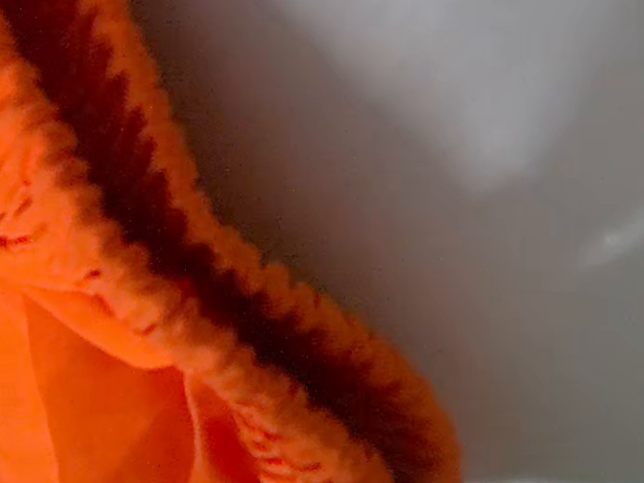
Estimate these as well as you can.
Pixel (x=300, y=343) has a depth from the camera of 9 cm.
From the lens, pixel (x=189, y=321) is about 8 cm away.
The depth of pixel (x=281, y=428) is 9 cm.
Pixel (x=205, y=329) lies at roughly 8 cm from the camera.
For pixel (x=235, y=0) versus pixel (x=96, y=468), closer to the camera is pixel (x=235, y=0).
